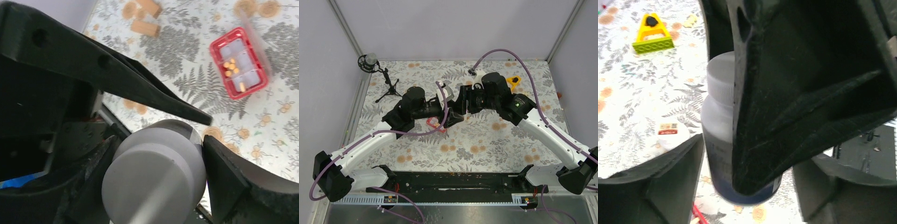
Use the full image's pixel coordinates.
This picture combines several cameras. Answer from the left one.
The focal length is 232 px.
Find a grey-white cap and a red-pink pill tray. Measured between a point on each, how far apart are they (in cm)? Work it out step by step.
Grey-white cap: at (152, 186), depth ~ 9.3 cm
Red-pink pill tray: at (239, 62), depth ~ 39.9 cm
Gap in the image plane ~ 18.0 cm
Depth gap = 39.9 - 9.3 = 30.6 cm
Total distance = sqrt(gap in the image plane**2 + depth gap**2) = sqrt(18.0**2 + 30.6**2) = 35.5 cm
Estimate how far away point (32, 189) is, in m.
0.063
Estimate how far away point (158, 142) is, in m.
0.104
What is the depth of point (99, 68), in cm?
11.8
